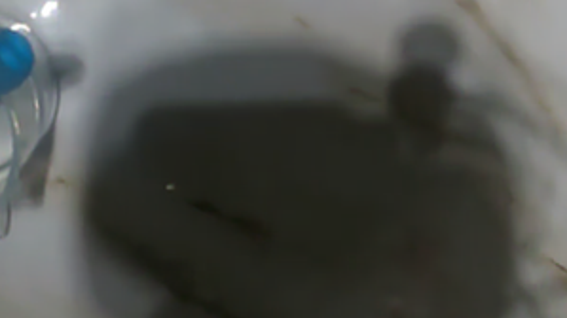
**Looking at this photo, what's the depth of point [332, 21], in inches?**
16.0

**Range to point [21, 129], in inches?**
15.4

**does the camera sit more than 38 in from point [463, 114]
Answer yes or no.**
no

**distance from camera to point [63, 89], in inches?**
15.7

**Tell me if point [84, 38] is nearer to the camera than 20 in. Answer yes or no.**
yes

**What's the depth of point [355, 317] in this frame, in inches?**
17.6

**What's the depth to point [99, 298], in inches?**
16.9

